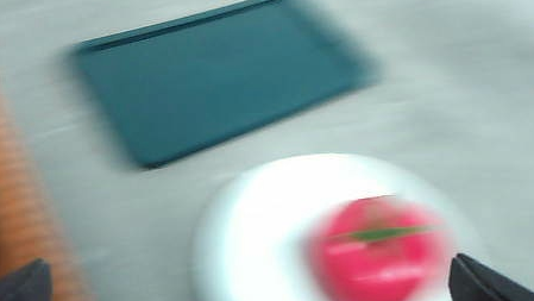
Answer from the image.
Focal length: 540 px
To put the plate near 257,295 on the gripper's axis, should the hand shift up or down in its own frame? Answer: down
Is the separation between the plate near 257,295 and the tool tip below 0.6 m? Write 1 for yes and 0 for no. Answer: 1
